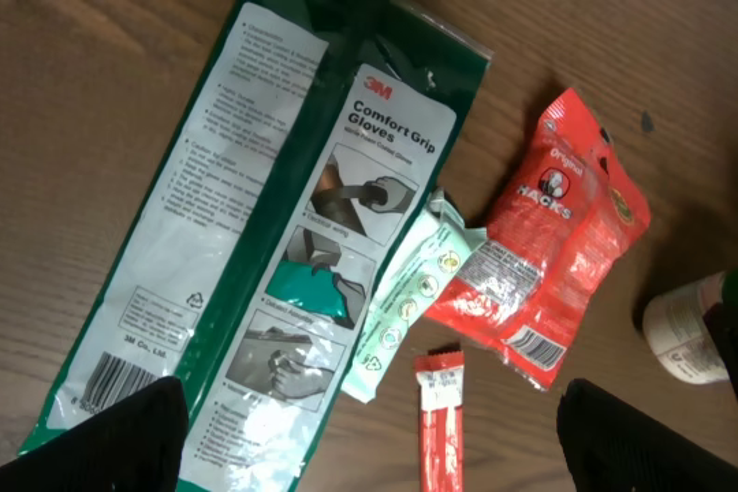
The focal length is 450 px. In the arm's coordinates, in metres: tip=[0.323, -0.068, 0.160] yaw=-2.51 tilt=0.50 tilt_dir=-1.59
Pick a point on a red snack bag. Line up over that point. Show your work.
Red snack bag: pixel (567, 219)
Going straight down, the gripper lands at: (282, 295)
Gap right in the picture ~ 0.165 m
Gap up in the picture ~ 0.041 m
Picture right, in the arm's axes = (cos(yaw), sin(yaw)) = (cos(-2.51), sin(-2.51)) = (-0.807, -0.590)
Picture up, in the arm's axes = (-sin(yaw), cos(yaw)) = (0.590, -0.807)
Move = gap right * picture right + gap up * picture up = 0.165 * (-0.807, -0.590) + 0.041 * (0.590, -0.807) = (-0.109, -0.130) m
Goal = tip + move = (0.323, -0.068) + (-0.109, -0.130) = (0.214, -0.198) m
Length of the move = sqrt((-0.109)**2 + (-0.130)**2) = 0.170 m
Lined up before the move (within 0.02 m)? 0.170 >= 0.02, so no
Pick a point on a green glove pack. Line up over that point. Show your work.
Green glove pack: pixel (319, 130)
Going straight down, the gripper lands at: (282, 295)
Gap right in the picture ~ 0.019 m
Gap up in the picture ~ 0.085 m
Picture right, in the arm's axes = (cos(yaw), sin(yaw)) = (cos(-2.51), sin(-2.51)) = (-0.807, -0.590)
Picture up, in the arm's axes = (-sin(yaw), cos(yaw)) = (0.590, -0.807)
Move = gap right * picture right + gap up * picture up = 0.019 * (-0.807, -0.590) + 0.085 * (0.590, -0.807) = (0.035, -0.080) m
Goal = tip + move = (0.323, -0.068) + (0.035, -0.080) = (0.358, -0.148) m
Length of the move = sqrt(0.035**2 + (-0.080)**2) = 0.087 m
Lined up before the move (within 0.02 m)? 0.087 >= 0.02, so no
